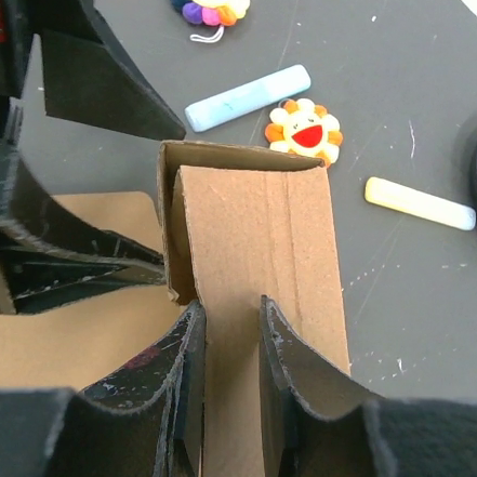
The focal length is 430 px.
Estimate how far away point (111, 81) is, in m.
0.21
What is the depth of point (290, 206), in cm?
16.3
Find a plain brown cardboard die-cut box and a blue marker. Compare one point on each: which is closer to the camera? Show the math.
Plain brown cardboard die-cut box: at (248, 215), depth ≈ 15.6 cm
Blue marker: at (214, 111), depth ≈ 34.8 cm
Comparison: 15.6 < 34.8
Closer to the camera: plain brown cardboard die-cut box
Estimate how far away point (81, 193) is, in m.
0.32
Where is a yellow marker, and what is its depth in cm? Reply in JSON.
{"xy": [382, 193], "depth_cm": 38.0}
